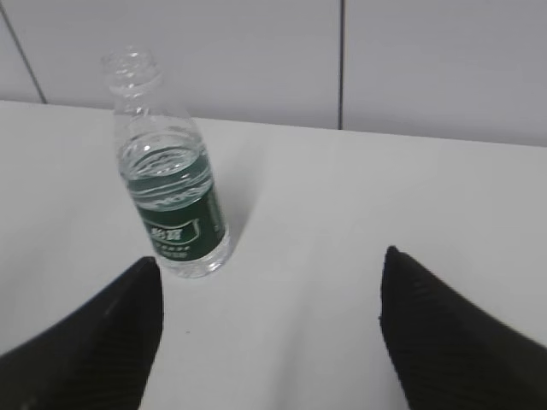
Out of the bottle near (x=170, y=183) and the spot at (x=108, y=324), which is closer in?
The spot at (x=108, y=324).

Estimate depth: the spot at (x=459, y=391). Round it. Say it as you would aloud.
Eight centimetres.

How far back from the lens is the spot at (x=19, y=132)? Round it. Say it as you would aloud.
Fifty-two centimetres.

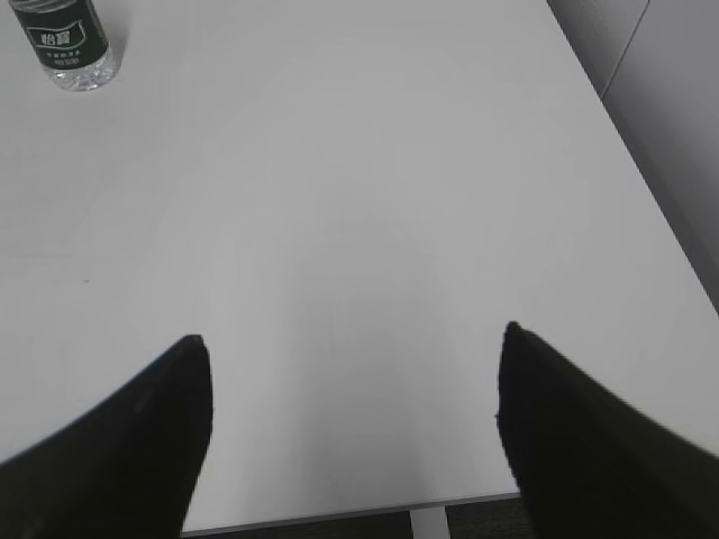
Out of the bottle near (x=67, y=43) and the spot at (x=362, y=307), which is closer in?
The spot at (x=362, y=307).

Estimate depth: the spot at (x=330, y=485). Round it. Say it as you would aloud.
Thirty-two centimetres.

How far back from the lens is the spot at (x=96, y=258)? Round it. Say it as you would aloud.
Forty centimetres.

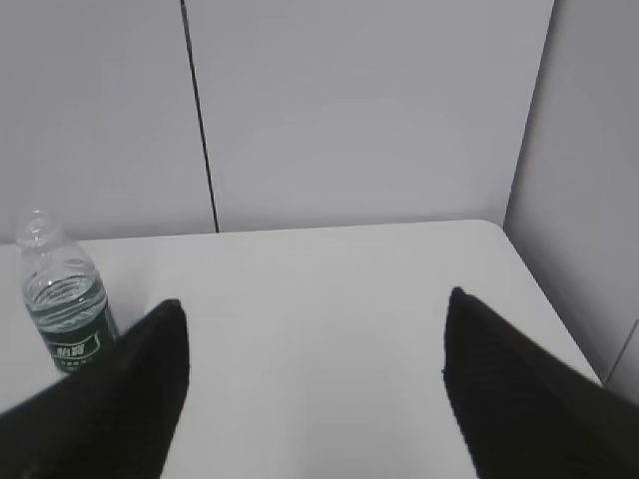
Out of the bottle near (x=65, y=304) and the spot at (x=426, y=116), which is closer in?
The bottle near (x=65, y=304).

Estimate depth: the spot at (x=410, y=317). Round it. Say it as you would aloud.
Fifty-two centimetres.

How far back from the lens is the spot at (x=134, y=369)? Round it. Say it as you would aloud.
Nine centimetres.

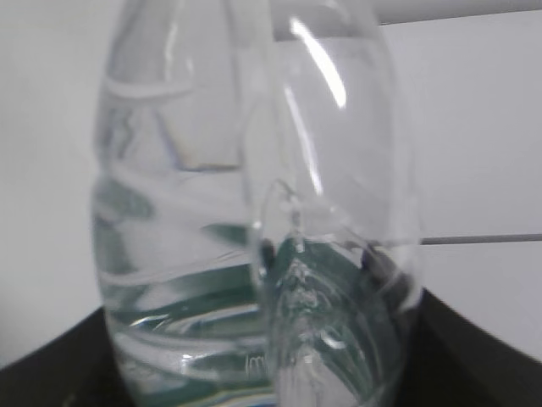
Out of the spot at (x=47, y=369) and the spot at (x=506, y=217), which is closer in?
The spot at (x=47, y=369).

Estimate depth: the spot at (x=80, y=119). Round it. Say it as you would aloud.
Thirty-one centimetres.

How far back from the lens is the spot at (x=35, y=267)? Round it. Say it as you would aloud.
Twenty-six centimetres.

